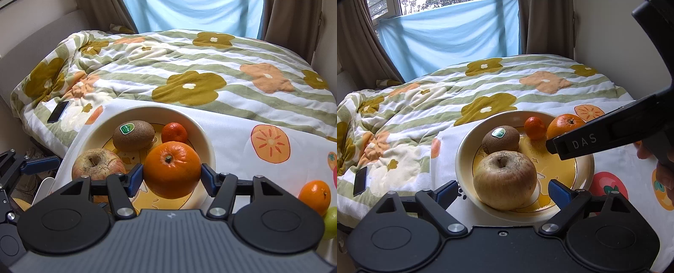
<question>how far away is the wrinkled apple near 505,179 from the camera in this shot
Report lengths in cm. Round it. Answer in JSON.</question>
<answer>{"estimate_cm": 15}</answer>
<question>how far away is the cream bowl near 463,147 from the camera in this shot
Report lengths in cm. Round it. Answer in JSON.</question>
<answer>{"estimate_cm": 23}</answer>
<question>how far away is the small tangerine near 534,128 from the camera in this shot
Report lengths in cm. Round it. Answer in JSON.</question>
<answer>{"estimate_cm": 25}</answer>
